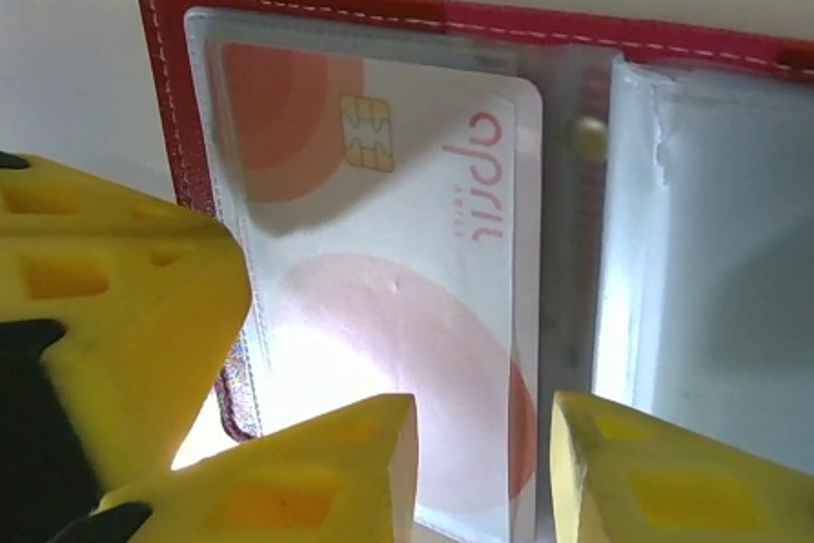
gripper tip distance to the white credit card near column 379, row 183 = 3.8 cm
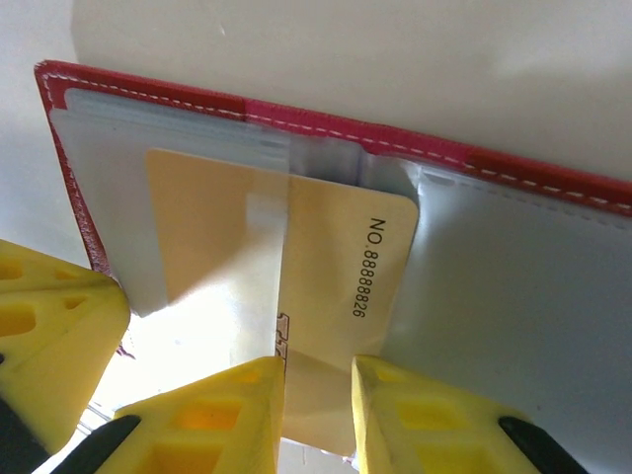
gripper tip distance to the tan credit card near column 350, row 234 = 4.1 cm
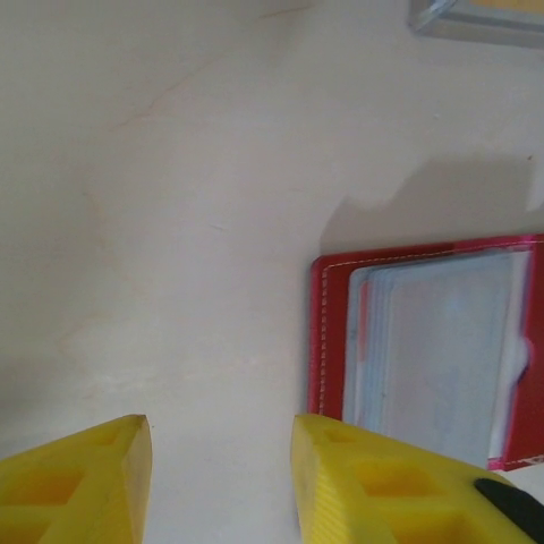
gripper tip distance to the red card holder near column 542, row 435 = 18.0 cm
